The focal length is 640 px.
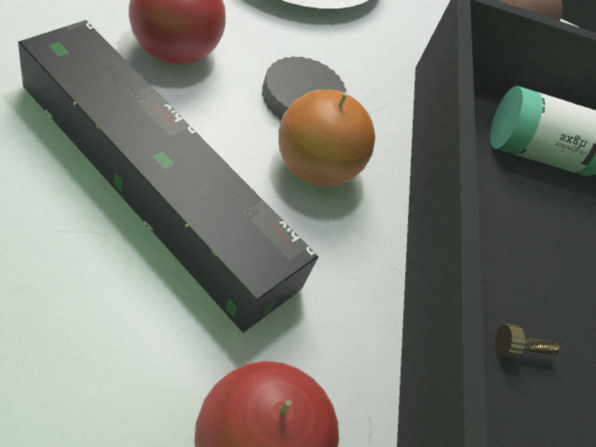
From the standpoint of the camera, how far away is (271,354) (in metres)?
0.338

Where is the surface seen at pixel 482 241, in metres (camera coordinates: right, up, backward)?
(0.120, -0.012, -0.419)

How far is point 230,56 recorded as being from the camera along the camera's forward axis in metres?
0.466

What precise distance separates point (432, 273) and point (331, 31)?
0.825 ft

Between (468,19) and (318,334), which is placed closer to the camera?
(318,334)

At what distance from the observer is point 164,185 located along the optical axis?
0.338m

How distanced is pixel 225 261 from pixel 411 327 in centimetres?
11.1

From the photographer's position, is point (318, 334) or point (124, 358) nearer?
point (124, 358)

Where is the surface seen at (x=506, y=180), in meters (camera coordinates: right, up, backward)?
(0.148, 0.031, -0.459)

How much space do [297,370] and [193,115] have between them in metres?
0.206

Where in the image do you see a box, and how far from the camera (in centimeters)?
(167, 173), 34.3 centimeters

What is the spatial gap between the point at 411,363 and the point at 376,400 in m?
0.027

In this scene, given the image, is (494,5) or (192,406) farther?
(494,5)

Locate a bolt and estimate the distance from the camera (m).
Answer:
(517, 343), 0.357 m

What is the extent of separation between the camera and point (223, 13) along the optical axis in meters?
0.425

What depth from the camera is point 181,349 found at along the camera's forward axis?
32.7 cm

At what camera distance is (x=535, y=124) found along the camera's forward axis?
0.442 metres

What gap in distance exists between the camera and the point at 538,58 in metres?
0.480

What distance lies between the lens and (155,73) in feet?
1.431
